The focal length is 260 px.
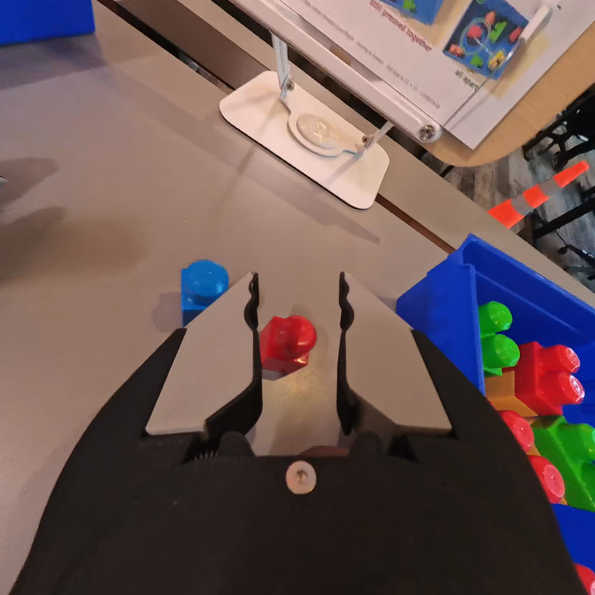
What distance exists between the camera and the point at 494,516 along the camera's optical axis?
4.7 cm

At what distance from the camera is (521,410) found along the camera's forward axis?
24.8 centimetres

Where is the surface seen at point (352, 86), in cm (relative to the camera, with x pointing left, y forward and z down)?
(-4.6, 21.5, -17.4)

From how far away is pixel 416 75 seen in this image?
0.208m

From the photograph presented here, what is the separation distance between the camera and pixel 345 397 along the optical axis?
0.072 metres

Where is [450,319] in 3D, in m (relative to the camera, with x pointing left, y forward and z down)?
(-0.116, 0.196, 0.017)

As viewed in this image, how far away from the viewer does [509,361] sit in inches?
8.08

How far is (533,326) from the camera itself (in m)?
0.274

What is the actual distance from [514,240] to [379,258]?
0.341 m

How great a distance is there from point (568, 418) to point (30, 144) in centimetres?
55.6

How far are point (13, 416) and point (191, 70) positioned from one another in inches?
15.53

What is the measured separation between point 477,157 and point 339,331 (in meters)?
0.204

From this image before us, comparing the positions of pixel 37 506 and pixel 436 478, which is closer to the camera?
pixel 436 478

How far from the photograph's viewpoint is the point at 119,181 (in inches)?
9.10

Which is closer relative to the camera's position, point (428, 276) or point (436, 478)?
point (436, 478)

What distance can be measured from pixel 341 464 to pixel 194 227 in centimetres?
23.6

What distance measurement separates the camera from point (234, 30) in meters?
0.404

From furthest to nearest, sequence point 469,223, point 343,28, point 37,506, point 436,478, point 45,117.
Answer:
1. point 469,223
2. point 45,117
3. point 343,28
4. point 37,506
5. point 436,478

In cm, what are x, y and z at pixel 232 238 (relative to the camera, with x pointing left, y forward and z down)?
(6.2, 25.0, -5.6)

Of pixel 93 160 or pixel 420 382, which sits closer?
pixel 420 382

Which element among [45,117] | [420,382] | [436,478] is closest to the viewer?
[436,478]

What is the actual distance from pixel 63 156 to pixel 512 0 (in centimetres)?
35.3

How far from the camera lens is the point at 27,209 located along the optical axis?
0.195 m
